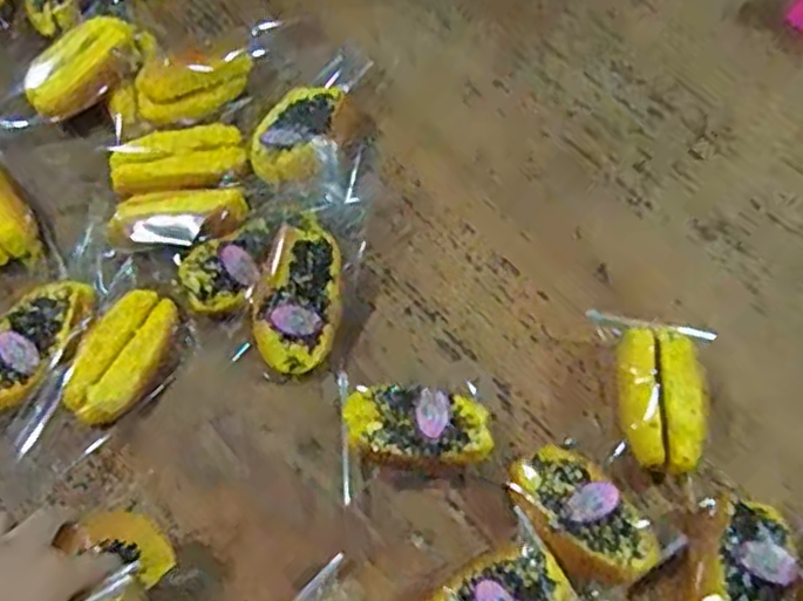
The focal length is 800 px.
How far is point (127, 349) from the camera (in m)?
0.66
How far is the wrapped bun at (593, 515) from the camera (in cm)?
61.0
